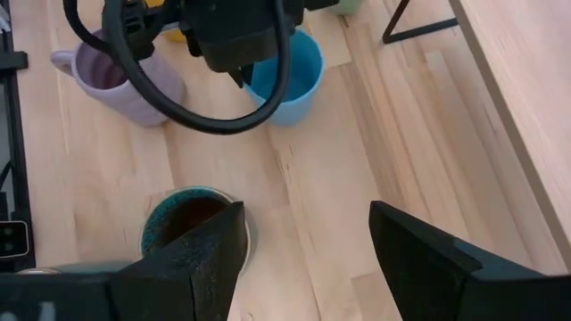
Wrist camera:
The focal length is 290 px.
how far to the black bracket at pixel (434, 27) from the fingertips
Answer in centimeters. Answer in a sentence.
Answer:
That's about 40.8 centimeters.
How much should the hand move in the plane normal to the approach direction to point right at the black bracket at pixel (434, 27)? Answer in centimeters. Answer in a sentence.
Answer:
Go 19.8 centimeters to the right and 9.1 centimeters up.
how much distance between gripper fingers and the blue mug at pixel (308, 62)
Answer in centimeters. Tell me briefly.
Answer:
Estimated at 26.6 centimeters.
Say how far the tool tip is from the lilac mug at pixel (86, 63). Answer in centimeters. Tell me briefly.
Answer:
Estimated at 32.9 centimeters.
